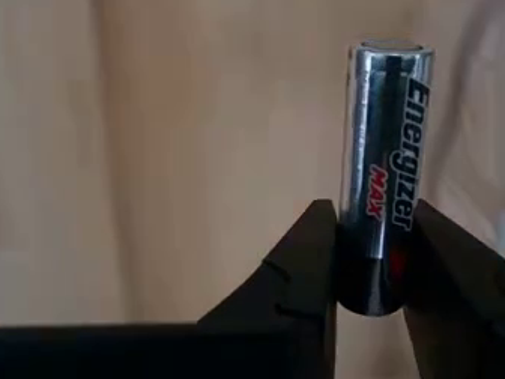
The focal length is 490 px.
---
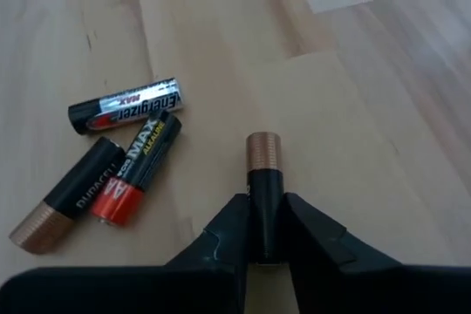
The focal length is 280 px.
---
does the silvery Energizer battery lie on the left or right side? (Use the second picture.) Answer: left
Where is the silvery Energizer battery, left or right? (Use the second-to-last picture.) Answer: right
